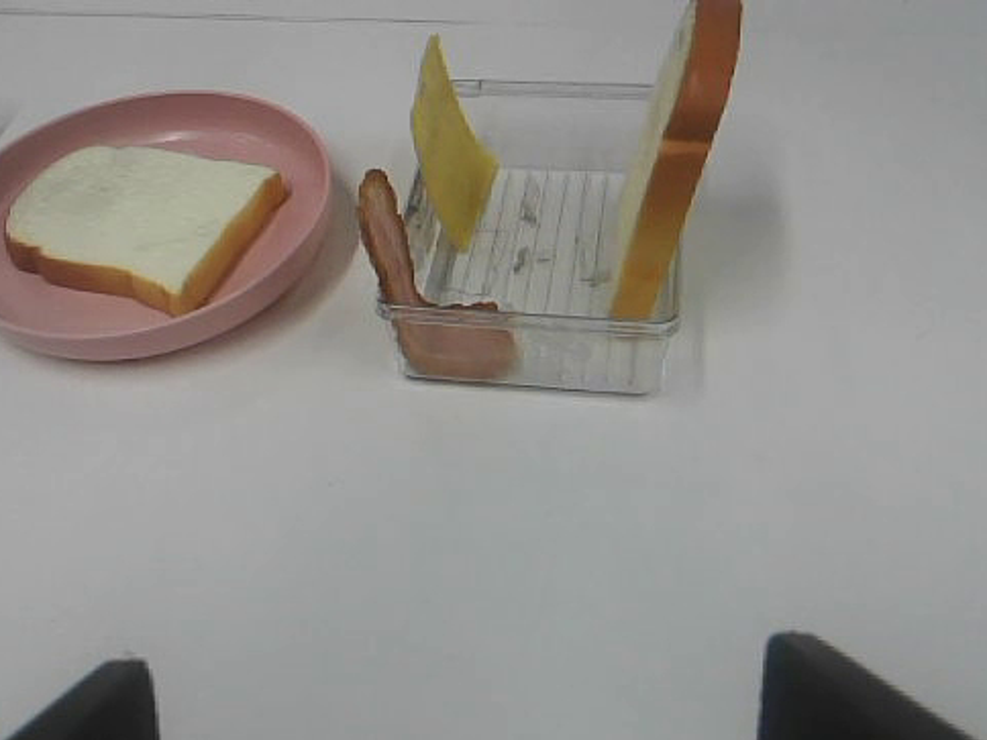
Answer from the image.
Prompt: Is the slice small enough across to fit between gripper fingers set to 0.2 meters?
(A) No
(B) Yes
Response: B

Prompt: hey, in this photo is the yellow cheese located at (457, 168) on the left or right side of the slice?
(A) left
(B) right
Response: B

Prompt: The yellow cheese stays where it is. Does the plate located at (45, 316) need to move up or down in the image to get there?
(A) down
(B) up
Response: B

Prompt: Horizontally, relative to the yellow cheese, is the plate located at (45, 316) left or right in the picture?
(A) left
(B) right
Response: A

